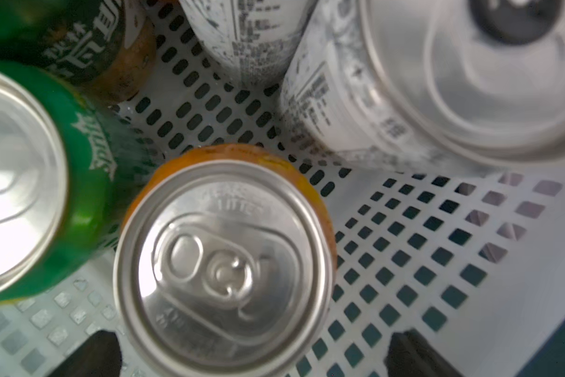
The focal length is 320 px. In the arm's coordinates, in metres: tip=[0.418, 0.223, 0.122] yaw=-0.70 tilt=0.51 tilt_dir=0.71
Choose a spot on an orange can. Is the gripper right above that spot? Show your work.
Orange can: pixel (222, 272)
Going straight down, the gripper lands at: (246, 335)
Error right in the image ≈ -0.008 m
Error up in the image ≈ 0.021 m
Image right, in the arm's axes = (cos(yaw), sin(yaw)) = (cos(-0.70), sin(-0.70)) = (0.765, -0.644)
Image up, in the arm's axes = (-sin(yaw), cos(yaw)) = (0.644, 0.765)
Move = error right × image right + error up × image up = -0.008 × (0.765, -0.644) + 0.021 × (0.644, 0.765) = (0.007, 0.021) m
New position = tip + move = (0.418, 0.223) + (0.007, 0.021) = (0.425, 0.244) m
Distance to move = √(0.007² + 0.021²) = 0.022 m
Lined up (within 0.02 m)? 0.022 ≥ 0.02, so no
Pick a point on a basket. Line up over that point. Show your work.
Basket: pixel (422, 238)
Going straight down, the gripper lands at: (246, 335)
Error right in the image ≈ 0.086 m
Error up in the image ≈ 0.024 m
Image right, in the arm's axes = (cos(yaw), sin(yaw)) = (cos(-0.70), sin(-0.70)) = (0.765, -0.644)
Image up, in the arm's axes = (-sin(yaw), cos(yaw)) = (0.644, 0.765)
Move = error right × image right + error up × image up = 0.086 × (0.765, -0.644) + 0.024 × (0.644, 0.765) = (0.081, -0.037) m
New position = tip + move = (0.418, 0.223) + (0.081, -0.037) = (0.499, 0.186) m
Distance to move = √(0.081² + (-0.037)²) = 0.089 m
Lined up already (within 0.02 m)? 0.089 ≥ 0.02, so no
